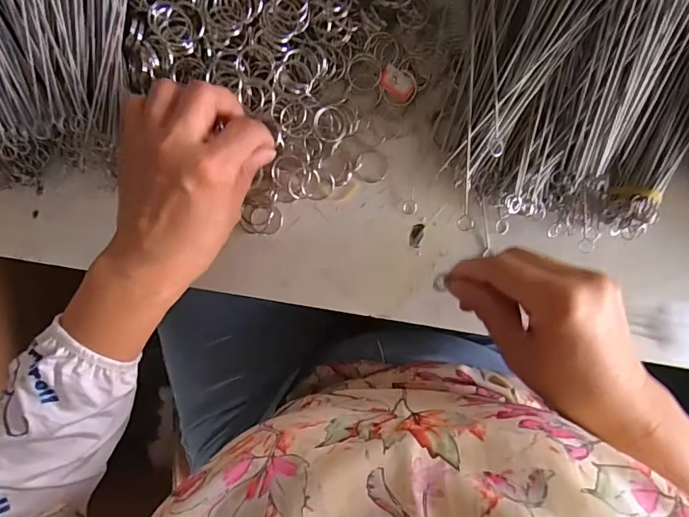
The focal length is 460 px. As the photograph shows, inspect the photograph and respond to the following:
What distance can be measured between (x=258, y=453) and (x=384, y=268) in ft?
0.553

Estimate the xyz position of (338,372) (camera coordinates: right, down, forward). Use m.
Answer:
(-0.005, 0.094, 0.380)

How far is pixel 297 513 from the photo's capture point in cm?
19.0

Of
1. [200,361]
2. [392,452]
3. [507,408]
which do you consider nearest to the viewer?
[392,452]

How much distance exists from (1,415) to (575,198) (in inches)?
14.98

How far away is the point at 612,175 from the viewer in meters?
0.314

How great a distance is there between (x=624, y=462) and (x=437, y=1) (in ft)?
0.972

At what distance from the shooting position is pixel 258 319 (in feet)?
1.494

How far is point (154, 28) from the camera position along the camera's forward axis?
0.981 feet

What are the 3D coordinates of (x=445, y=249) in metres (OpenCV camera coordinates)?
(0.076, -0.007, 0.345)

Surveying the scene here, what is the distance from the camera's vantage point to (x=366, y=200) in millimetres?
344

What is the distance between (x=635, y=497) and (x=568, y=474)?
0.115ft

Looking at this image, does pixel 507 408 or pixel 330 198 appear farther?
pixel 330 198

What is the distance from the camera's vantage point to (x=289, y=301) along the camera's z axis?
35.7 cm

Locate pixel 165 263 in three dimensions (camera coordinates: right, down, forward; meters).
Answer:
(-0.104, 0.003, 0.266)

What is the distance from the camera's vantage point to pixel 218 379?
0.457 metres

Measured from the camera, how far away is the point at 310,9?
0.992ft

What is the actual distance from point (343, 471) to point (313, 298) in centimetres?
16.5

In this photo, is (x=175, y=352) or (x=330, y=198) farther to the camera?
(x=175, y=352)

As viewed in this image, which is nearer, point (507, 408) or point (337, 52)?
point (507, 408)

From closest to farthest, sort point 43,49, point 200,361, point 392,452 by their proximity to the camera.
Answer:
point 392,452
point 43,49
point 200,361

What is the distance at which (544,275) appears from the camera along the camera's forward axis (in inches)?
9.32

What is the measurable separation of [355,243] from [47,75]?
23.0cm
